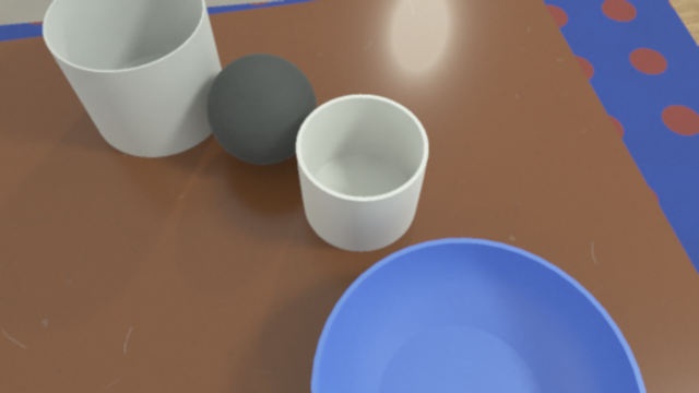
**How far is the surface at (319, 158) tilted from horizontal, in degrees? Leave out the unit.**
89

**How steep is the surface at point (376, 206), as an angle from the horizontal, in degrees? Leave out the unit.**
90

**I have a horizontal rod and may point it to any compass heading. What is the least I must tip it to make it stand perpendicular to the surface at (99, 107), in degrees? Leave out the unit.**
1

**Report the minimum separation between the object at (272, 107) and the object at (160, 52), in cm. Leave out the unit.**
0.5

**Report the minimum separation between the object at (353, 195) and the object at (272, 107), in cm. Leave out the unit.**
0.6

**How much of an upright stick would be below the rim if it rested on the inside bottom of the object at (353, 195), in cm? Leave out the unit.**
5.3

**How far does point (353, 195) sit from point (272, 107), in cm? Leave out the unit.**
7.4

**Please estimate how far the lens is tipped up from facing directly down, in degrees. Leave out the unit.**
32

